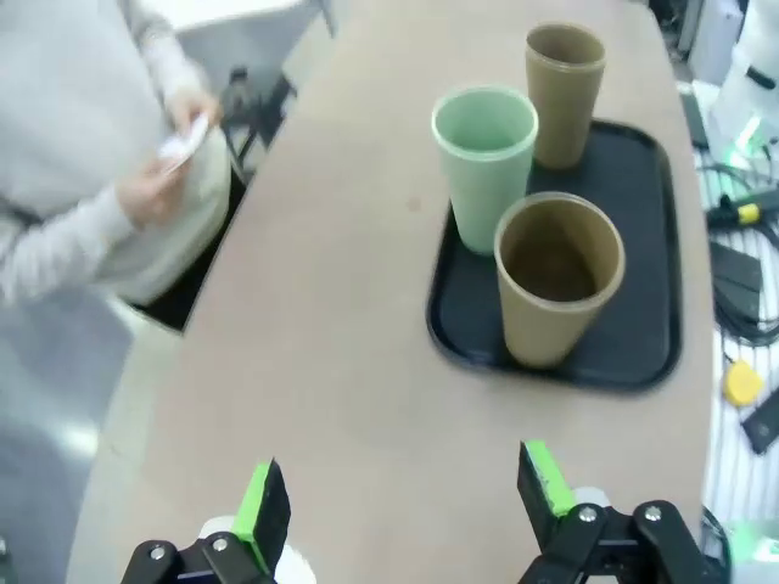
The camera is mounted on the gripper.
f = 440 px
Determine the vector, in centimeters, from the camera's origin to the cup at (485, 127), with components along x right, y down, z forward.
9.0, -15.7, 38.0
